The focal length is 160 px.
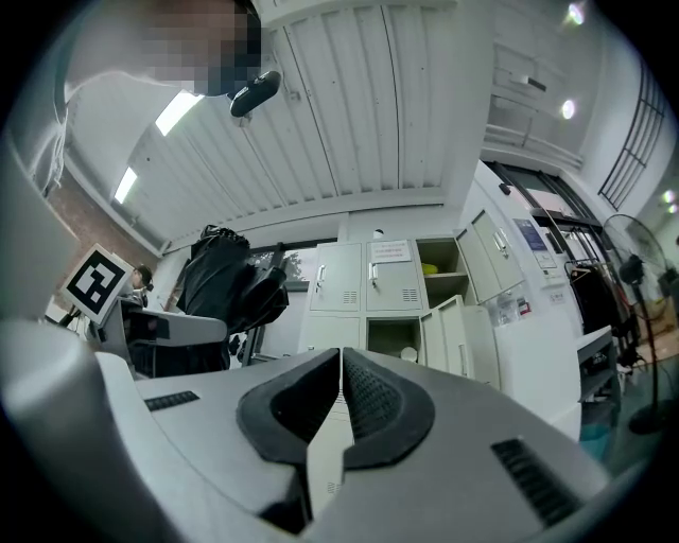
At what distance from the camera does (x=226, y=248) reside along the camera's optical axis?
0.190m

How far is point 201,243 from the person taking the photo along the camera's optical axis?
180 millimetres

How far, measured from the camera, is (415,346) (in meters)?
0.830

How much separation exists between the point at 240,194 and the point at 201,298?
2.410 metres

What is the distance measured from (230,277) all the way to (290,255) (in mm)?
2109

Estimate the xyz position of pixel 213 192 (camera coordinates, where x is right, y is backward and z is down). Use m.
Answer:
(-1.866, -1.845, -1.131)

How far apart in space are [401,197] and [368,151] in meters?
0.636

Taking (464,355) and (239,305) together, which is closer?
(239,305)

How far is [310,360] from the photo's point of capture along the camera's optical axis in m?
0.083

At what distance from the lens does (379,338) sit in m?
1.019

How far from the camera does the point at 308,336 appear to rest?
0.737 m

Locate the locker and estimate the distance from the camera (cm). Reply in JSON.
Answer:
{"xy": [395, 337], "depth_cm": 99.9}

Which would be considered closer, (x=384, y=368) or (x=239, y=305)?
(x=384, y=368)

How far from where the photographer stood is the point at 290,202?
6.657 ft

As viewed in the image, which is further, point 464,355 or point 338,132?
point 338,132

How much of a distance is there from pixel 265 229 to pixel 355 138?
164.3 cm

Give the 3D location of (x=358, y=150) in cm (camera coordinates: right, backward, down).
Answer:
(17.1, -140.9, -122.2)

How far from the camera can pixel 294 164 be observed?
5.169 ft
